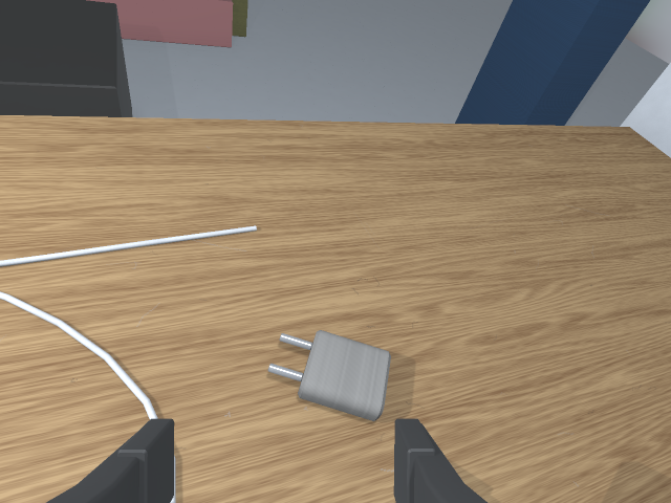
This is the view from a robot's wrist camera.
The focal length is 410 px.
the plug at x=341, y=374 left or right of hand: right
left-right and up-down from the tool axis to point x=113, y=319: 101 mm left and 20 mm up
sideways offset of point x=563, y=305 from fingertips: 186 mm right
